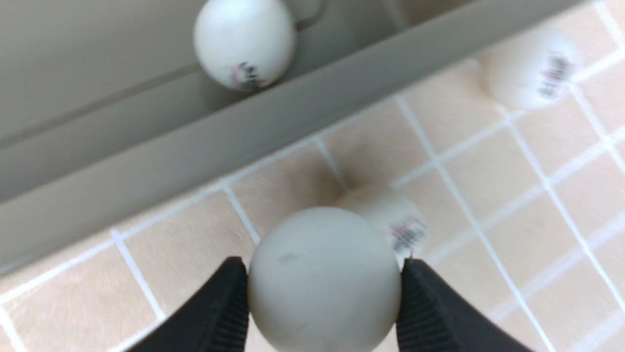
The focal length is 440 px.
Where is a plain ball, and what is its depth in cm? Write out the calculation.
Position in the image: (324, 289)
Endpoints: (248, 279), (400, 279)
Apparent span = 400 - 248 = 152 px
Real span: about 3.7 cm
Depth = focal length * real span / apparent span = 440 * 3.7 / 152 = 10.7 cm
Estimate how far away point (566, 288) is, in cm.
22.3
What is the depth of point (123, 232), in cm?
18.1
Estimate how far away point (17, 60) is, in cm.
18.3
